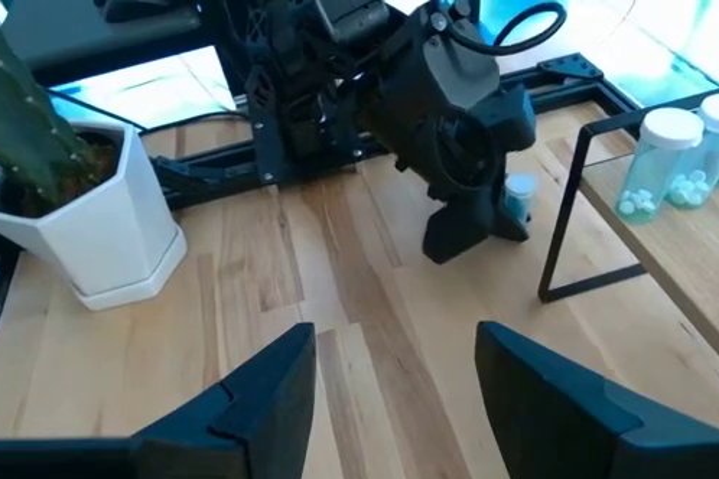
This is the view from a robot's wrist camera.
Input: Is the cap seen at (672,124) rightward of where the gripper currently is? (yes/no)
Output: Yes.
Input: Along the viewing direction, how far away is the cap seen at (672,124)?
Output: It's 231 mm away.
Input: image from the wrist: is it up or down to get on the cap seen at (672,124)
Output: Up, toward the cap seen at (672,124).
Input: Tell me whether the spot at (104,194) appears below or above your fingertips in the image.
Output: In the image, the spot at (104,194) is above the fingertips.
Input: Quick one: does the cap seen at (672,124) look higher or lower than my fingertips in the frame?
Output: The cap seen at (672,124) is higher in the frame.
